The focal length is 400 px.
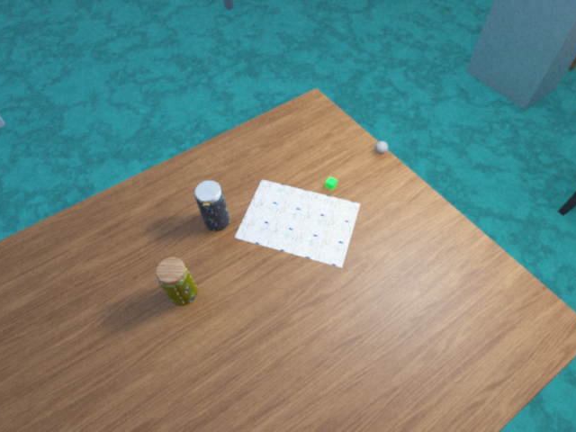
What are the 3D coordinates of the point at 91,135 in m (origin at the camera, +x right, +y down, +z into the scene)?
(-1.188, -0.487, 2.448)

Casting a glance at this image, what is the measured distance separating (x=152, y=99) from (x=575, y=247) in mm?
2527

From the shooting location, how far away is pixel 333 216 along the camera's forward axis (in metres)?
1.124

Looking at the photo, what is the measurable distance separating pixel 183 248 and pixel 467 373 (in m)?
0.747

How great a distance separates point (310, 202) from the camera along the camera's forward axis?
1.154 metres

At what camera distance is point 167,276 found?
88.6cm

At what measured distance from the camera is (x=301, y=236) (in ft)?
3.579

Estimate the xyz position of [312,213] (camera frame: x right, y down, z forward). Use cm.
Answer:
(6.9, -0.6, 113.1)

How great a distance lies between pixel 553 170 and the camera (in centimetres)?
219.8

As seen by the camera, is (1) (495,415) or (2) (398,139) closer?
(1) (495,415)

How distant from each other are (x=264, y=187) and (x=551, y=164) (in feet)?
6.086

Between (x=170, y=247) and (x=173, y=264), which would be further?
(x=170, y=247)

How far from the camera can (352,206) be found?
114.1 centimetres

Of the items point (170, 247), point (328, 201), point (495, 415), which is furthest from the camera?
point (328, 201)

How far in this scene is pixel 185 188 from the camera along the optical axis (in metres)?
1.195

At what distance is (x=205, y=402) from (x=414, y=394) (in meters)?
0.446

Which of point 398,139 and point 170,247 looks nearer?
point 170,247

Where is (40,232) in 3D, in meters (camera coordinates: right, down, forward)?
(-0.683, 0.046, 1.121)

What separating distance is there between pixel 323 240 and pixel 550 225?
1.521m

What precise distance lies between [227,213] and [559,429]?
148.4 centimetres

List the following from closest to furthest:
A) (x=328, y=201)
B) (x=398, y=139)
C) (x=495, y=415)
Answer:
(x=495, y=415) → (x=328, y=201) → (x=398, y=139)

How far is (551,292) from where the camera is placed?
98.0 cm

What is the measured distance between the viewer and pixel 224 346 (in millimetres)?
929
